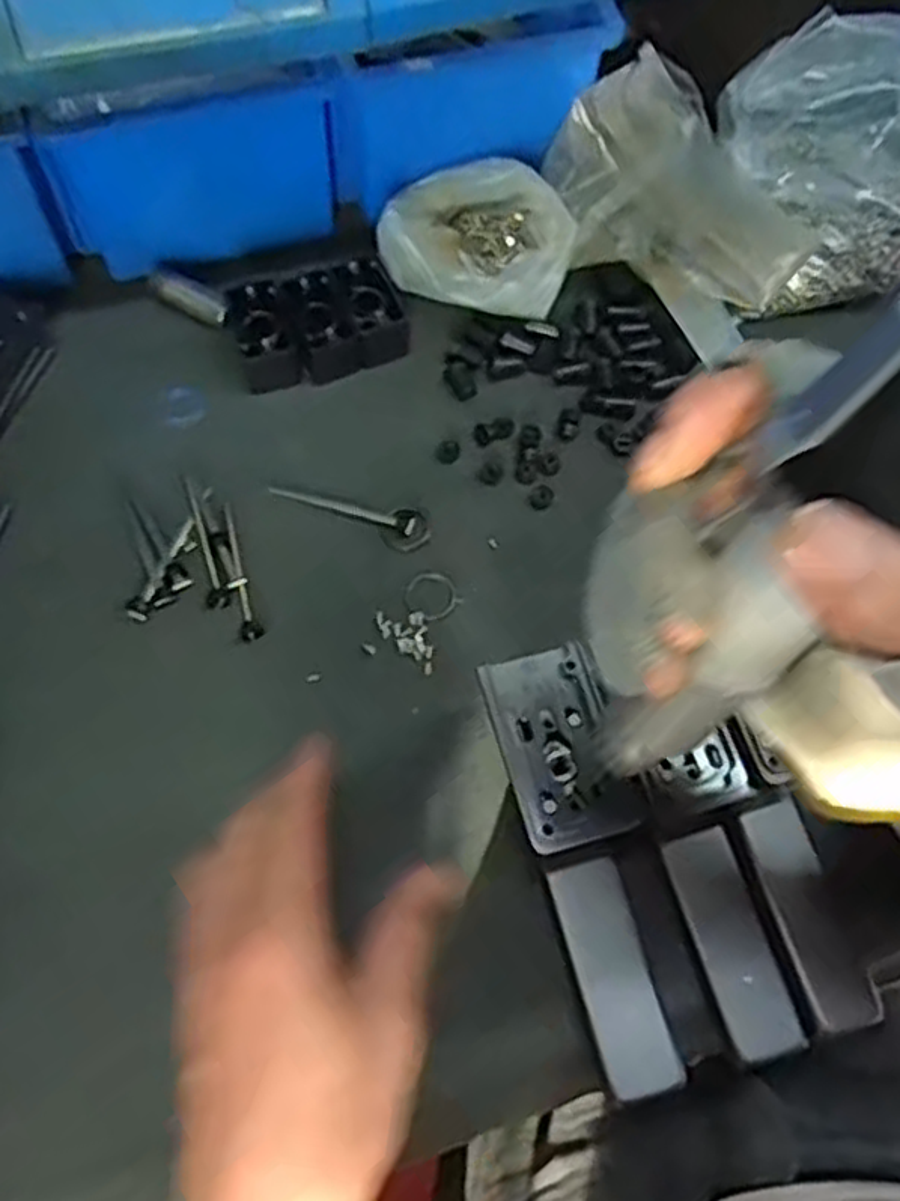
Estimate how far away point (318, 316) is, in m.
0.52
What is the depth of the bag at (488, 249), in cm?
54.5
